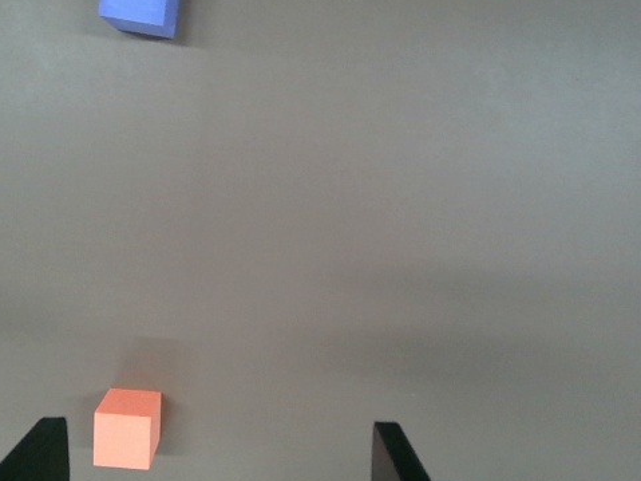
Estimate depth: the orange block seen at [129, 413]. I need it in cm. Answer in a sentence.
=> The orange block seen at [129, 413] is at a depth of 55.3 cm.
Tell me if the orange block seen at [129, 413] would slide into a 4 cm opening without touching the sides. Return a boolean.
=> false
